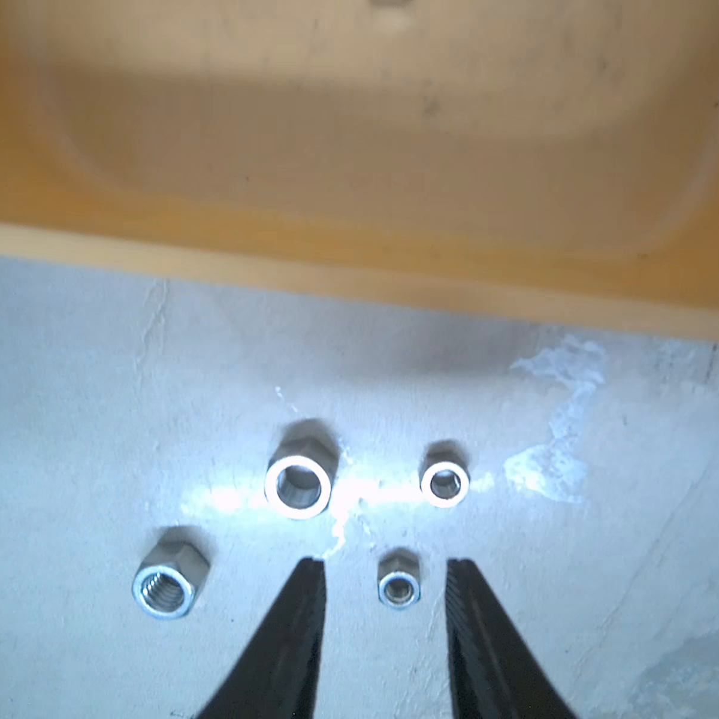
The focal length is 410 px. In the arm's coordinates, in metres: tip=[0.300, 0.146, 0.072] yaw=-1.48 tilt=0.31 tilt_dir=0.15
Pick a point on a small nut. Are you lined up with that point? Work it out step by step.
Small nut: at (398, 577)
Spot straight below the gripper: (390, 469)
Gap right in the image ~ 0.003 m
Gap up in the image ~ -0.041 m
Image right, in the arm's axes = (cos(yaw), sin(yaw)) = (cos(-1.48), sin(-1.48)) = (0.091, -0.996)
Image up, in the arm's axes = (-sin(yaw), cos(yaw)) = (0.996, 0.091)
Move = gap right * image right + gap up * image up = 0.003 * (0.091, -0.996) + (-0.041) * (0.996, 0.091) = (-0.041, -0.007) m
Target = tip + move = (0.300, 0.146) + (-0.041, -0.007) = (0.259, 0.139) m
Distance to move = sqrt((-0.041)**2 + (-0.007)**2) = 0.042 m
Lined up (within 0.02 m)? 0.042 >= 0.02, so no
